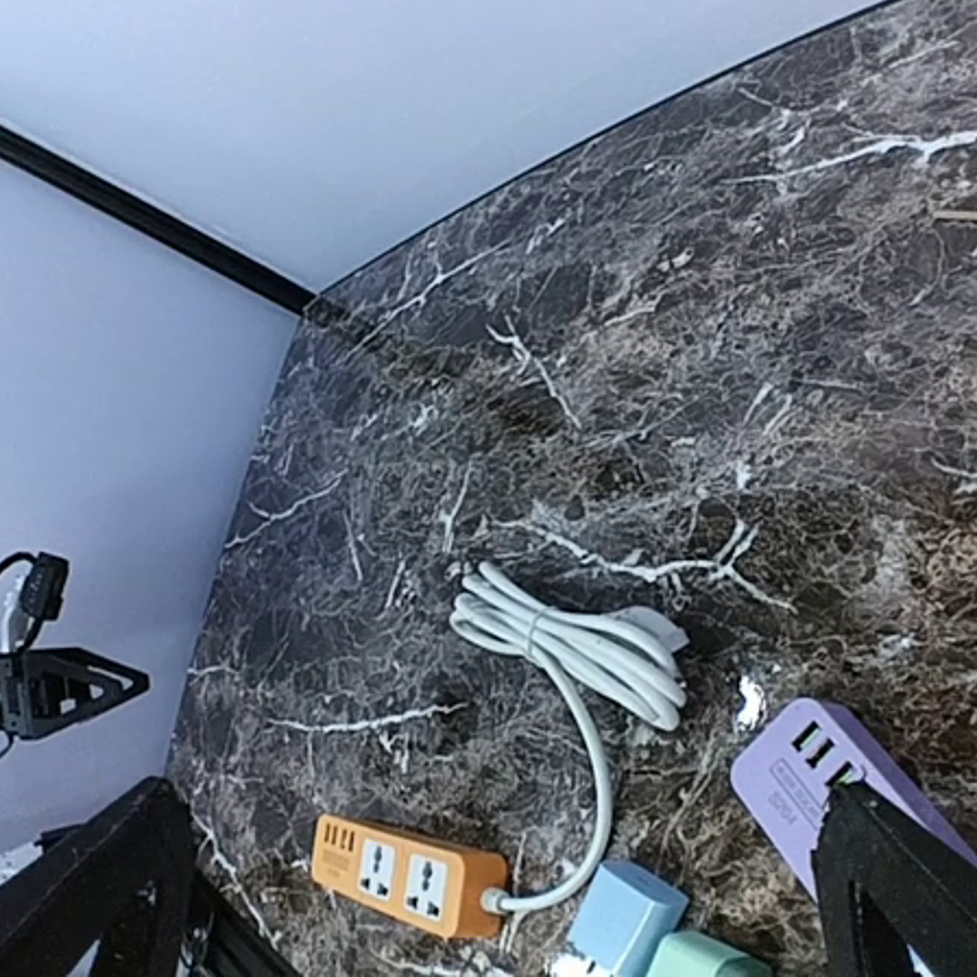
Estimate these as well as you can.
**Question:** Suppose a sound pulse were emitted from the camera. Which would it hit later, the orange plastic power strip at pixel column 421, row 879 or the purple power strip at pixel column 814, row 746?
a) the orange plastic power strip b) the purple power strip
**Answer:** a

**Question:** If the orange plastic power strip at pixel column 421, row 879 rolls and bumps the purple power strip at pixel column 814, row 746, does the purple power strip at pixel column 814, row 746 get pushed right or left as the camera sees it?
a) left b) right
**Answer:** b

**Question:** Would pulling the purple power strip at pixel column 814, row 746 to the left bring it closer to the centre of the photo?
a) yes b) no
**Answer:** a

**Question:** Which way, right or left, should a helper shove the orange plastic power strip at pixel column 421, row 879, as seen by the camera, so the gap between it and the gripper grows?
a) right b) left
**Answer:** b

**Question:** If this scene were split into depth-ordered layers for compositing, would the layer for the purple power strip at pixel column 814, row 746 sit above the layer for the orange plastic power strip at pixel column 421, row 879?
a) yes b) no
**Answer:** a

